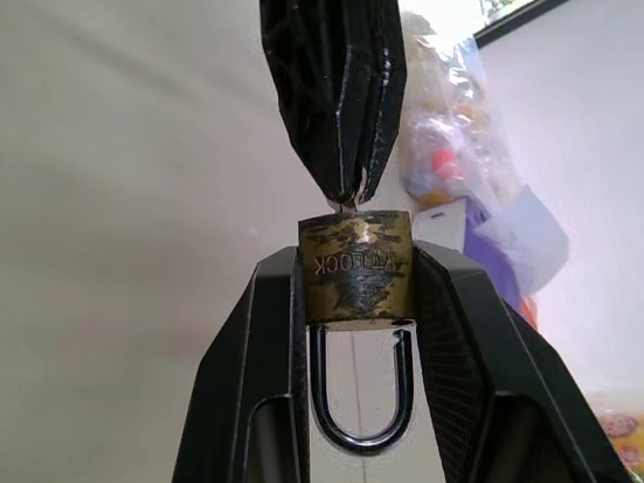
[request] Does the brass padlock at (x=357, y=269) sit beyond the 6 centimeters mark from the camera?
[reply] Yes
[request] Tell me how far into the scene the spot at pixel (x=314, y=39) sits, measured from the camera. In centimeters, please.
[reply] 9.8 centimeters
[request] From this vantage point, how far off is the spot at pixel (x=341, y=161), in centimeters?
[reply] 10.0 centimeters
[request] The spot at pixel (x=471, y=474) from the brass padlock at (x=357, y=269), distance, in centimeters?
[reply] 3.9 centimeters
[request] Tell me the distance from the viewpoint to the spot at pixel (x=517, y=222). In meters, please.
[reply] 0.438 meters
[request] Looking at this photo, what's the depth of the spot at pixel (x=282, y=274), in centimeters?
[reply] 8.4 centimeters
